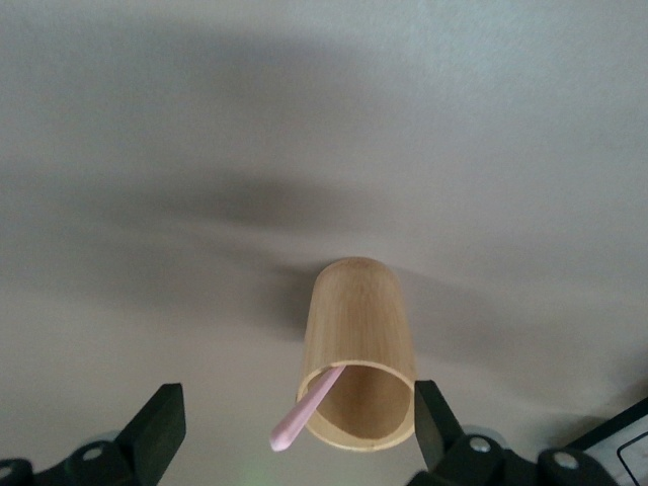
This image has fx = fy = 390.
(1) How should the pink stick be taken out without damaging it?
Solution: Grip lightly, pull straight out
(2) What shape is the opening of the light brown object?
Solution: Round
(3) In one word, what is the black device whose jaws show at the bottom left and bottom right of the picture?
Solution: Gripper
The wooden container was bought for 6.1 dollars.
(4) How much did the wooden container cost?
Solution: 6.1 dollars
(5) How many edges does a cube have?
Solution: 12 edges
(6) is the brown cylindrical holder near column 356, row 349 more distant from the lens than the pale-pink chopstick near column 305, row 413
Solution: Yes.
